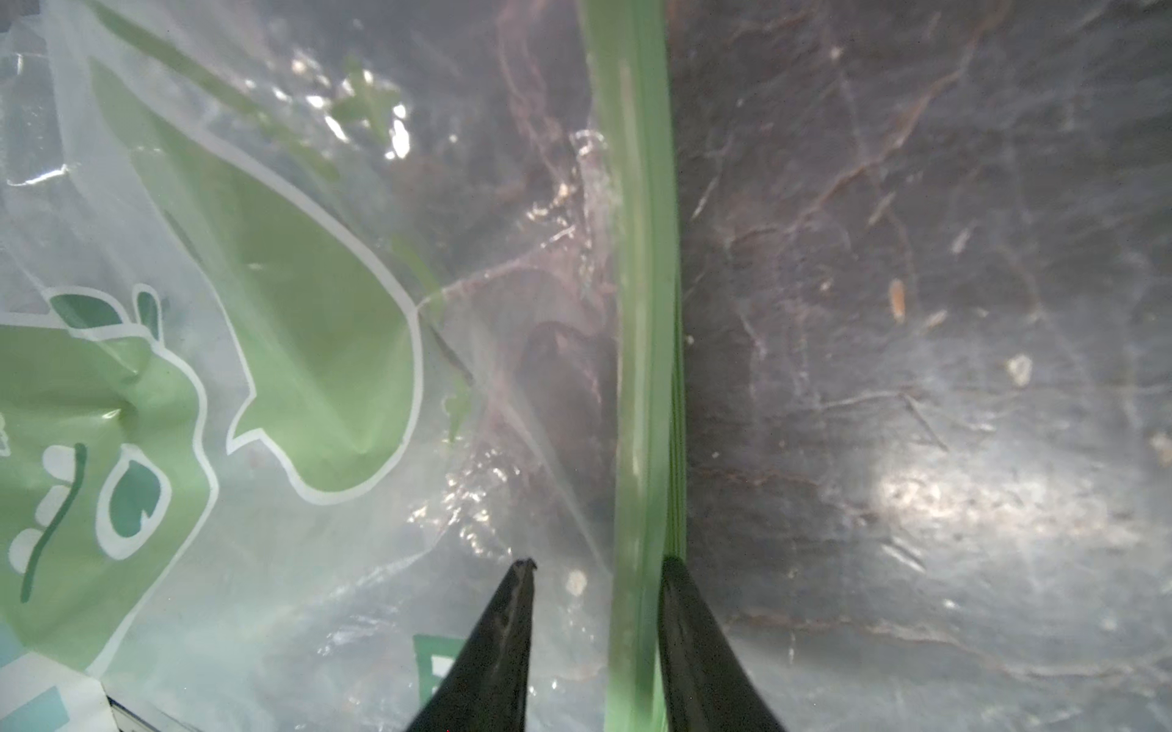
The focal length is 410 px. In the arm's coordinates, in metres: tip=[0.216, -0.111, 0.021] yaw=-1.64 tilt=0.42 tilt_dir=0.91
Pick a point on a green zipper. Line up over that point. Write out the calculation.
Green zipper: at (657, 514)
Where the gripper would land: (603, 560)
Gap right in the picture ≈ 0.014 m
Gap up in the picture ≈ 0.018 m
Picture right, in the arm's axes = (cos(yaw), sin(yaw)) = (cos(-1.64), sin(-1.64)) = (-0.069, -0.998)
Picture up, in the arm's axes = (-sin(yaw), cos(yaw)) = (0.998, -0.069)
Move = gap right × picture right + gap up × picture up = 0.014 × (-0.069, -0.998) + 0.018 × (0.998, -0.069) = (0.017, -0.015) m
Goal = tip + move = (0.216, -0.111) + (0.017, -0.015) = (0.233, -0.126) m
Distance to move = √(0.017² + (-0.015)²) = 0.023 m
Lined up to begin with (within 0.02 m)? 0.023 ≥ 0.02, so no
